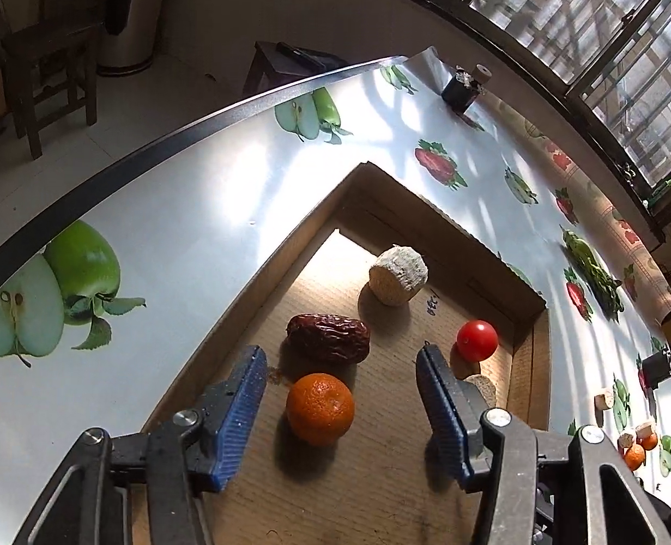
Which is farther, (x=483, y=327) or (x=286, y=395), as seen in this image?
(x=483, y=327)

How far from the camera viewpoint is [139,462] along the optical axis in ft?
0.202

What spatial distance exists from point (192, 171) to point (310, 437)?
6.50 inches

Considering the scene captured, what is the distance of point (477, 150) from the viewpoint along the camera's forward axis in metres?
0.463

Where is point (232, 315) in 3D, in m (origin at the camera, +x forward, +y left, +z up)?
(0.144, 0.046, -0.019)

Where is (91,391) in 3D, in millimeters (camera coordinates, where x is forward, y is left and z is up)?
(120, 115, -56)

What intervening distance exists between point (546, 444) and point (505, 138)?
0.645m

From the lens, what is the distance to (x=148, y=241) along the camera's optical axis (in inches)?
6.44

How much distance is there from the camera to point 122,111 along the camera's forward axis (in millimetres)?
1151

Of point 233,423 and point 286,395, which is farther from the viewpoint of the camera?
point 286,395

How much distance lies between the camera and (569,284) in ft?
1.248

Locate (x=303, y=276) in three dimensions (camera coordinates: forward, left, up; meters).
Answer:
(0.208, 0.020, -0.002)

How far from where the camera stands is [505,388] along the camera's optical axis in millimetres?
230

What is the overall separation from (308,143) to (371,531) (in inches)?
11.25

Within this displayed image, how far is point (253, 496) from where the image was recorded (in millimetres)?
129

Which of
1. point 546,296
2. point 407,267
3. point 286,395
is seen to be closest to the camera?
point 286,395

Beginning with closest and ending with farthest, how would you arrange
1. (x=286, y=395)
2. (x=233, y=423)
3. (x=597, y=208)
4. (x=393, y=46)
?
(x=233, y=423) → (x=286, y=395) → (x=597, y=208) → (x=393, y=46)

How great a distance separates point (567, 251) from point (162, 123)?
1496 mm

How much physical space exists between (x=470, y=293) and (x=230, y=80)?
165.7 centimetres

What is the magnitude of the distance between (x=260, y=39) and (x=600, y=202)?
1.450 meters

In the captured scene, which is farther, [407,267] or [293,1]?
[293,1]

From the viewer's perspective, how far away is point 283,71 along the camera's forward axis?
0.899 metres

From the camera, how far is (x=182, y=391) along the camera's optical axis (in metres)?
0.122
